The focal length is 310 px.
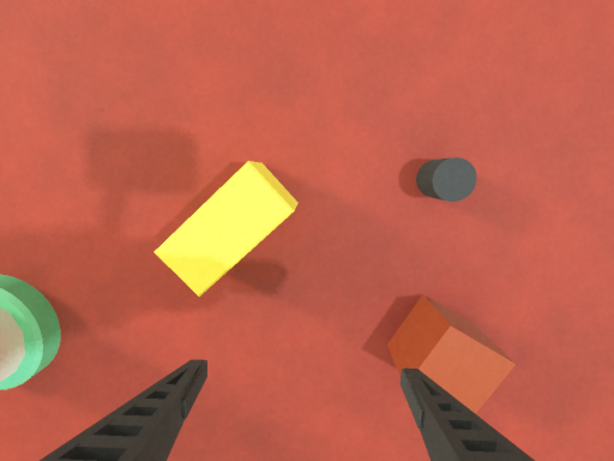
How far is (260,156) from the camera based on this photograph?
225 mm

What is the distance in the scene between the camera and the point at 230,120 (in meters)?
0.221

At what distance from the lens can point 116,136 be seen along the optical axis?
225 millimetres

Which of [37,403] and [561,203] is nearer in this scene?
[561,203]

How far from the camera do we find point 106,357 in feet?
0.847

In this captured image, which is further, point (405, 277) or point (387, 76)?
point (405, 277)

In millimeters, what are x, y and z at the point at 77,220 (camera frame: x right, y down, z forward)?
(-174, -8, 237)

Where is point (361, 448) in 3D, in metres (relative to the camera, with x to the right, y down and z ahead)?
(0.047, 0.187, 0.269)

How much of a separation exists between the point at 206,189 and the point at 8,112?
149 mm

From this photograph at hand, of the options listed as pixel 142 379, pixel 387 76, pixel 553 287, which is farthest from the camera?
pixel 142 379

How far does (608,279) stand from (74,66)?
416mm

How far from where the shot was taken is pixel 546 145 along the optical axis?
0.718ft

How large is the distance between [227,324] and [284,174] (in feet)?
0.418

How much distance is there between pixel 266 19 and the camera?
20.8 centimetres

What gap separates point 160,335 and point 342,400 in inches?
6.25

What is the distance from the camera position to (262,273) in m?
0.241

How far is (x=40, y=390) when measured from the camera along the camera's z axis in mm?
266
